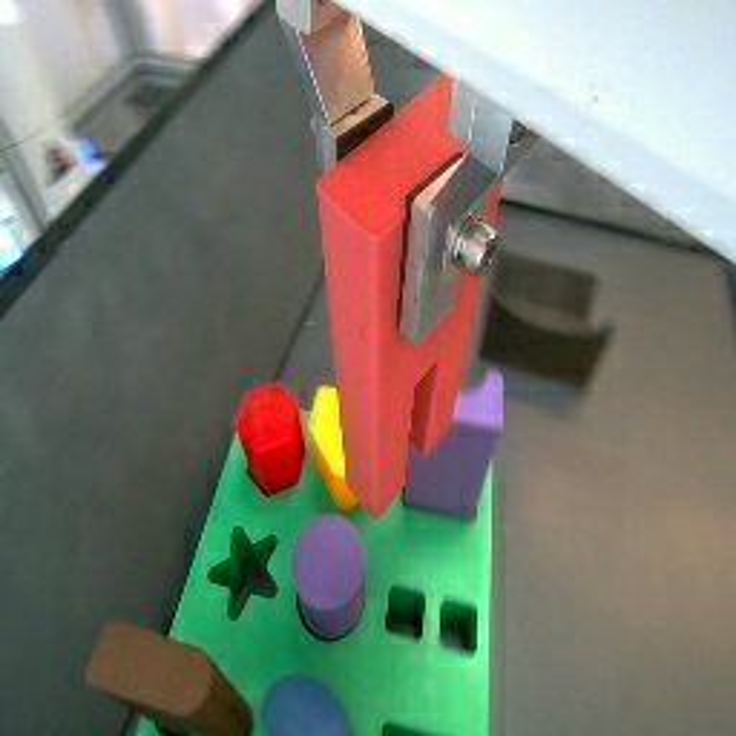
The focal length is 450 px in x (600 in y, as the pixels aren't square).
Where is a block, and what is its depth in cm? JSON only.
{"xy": [449, 481], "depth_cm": 33.9}
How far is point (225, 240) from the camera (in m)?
0.481
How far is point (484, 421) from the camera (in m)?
0.292
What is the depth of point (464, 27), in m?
0.075
